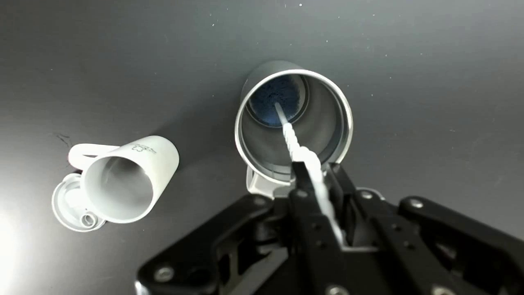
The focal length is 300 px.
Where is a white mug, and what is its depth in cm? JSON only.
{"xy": [129, 171], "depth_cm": 43.3}
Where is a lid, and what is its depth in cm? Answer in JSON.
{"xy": [77, 218], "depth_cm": 47.1}
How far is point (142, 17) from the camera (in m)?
0.405
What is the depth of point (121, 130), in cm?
44.7
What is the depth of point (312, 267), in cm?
7.7
